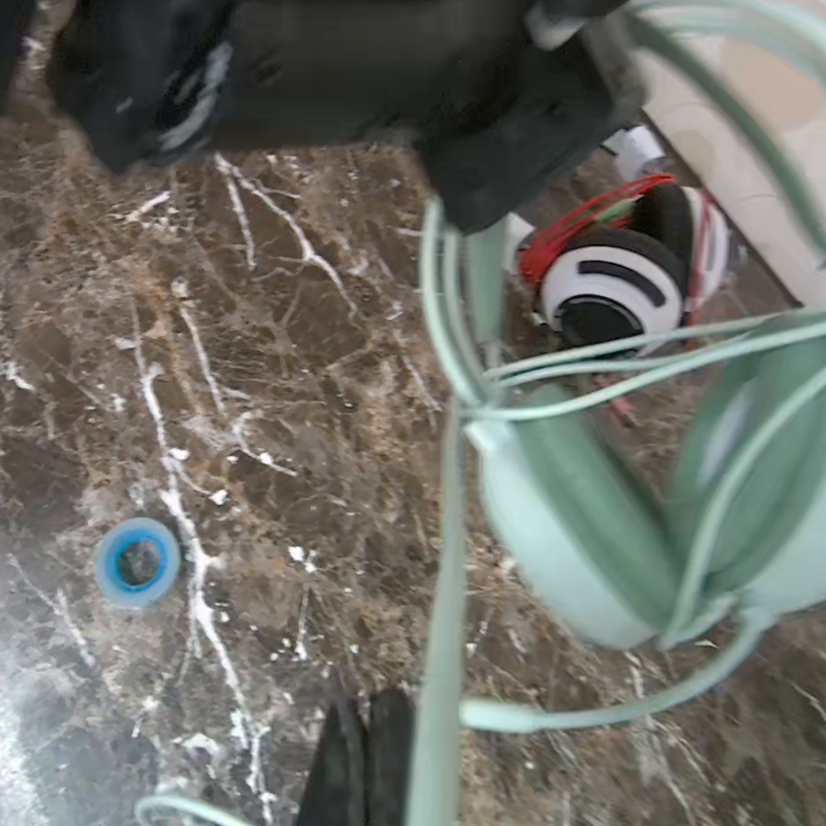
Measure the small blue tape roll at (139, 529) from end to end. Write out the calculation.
Real size ≈ 5.0 cm
Opposite edges: (114, 527), (161, 597)
Apparent size = sqrt((161 - 114)^2 + (597 - 527)^2) = 84 px
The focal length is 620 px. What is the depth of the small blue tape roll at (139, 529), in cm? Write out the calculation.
Depth = focal length * real size / apparent size = 620 * 5.0 / 84 = 36.9 cm
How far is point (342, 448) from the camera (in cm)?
44.4
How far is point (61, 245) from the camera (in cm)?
45.9
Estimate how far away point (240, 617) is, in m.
0.39
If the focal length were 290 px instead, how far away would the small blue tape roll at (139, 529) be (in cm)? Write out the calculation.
Depth = focal length * real size / apparent size = 290 * 5.0 / 84 = 17.3 cm
